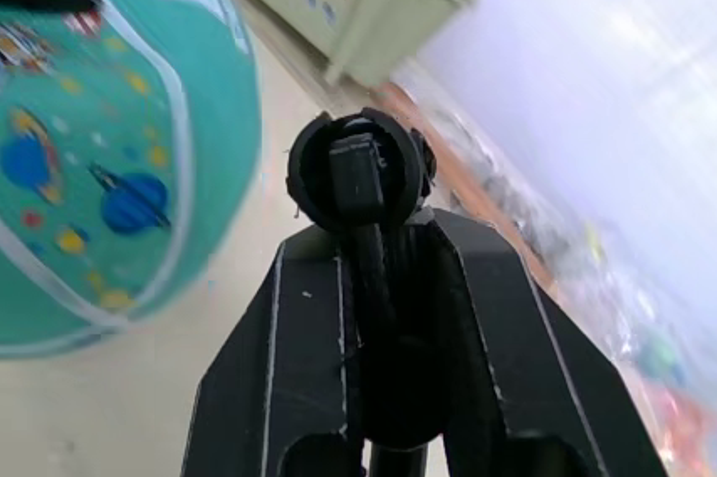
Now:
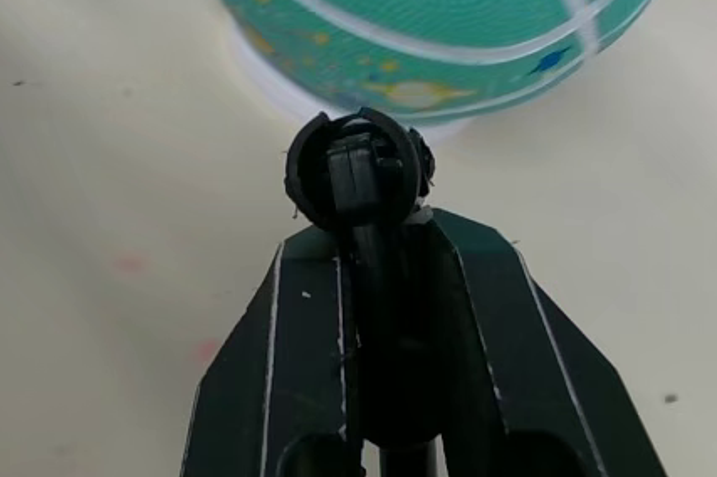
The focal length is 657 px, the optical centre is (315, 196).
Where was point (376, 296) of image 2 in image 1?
on the gripper
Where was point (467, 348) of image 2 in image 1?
on the gripper
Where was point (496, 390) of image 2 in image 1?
on the gripper
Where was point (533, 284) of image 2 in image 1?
on the gripper
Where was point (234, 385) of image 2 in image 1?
on the gripper
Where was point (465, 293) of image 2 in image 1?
on the gripper
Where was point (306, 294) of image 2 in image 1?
on the gripper
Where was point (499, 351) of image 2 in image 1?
on the gripper
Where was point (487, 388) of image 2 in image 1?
on the gripper
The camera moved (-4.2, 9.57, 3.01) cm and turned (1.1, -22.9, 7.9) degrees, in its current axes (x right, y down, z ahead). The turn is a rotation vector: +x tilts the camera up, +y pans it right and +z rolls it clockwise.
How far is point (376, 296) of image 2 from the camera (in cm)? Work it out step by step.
Match in image 1: it moves with the camera, so can't triangulate
Estimated depth ≈ 8.2 cm
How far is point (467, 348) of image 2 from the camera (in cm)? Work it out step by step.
Match in image 1: it moves with the camera, so can't triangulate
Estimated depth ≈ 6.6 cm
